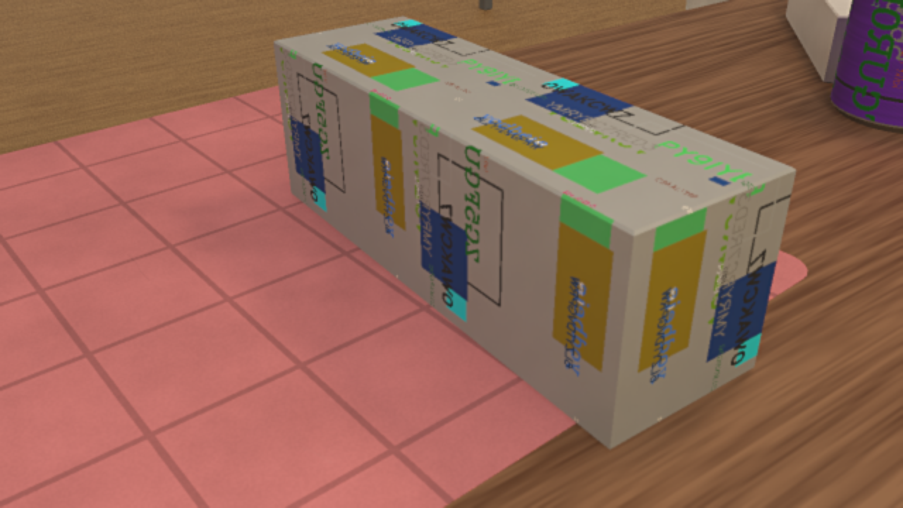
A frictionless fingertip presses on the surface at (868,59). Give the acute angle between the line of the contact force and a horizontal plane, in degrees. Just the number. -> 0
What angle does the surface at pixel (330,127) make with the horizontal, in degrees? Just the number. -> 90
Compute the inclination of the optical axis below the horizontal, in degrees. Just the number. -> 30
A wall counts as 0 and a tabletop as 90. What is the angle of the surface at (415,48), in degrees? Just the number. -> 90
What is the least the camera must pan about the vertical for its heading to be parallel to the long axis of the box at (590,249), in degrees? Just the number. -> 35
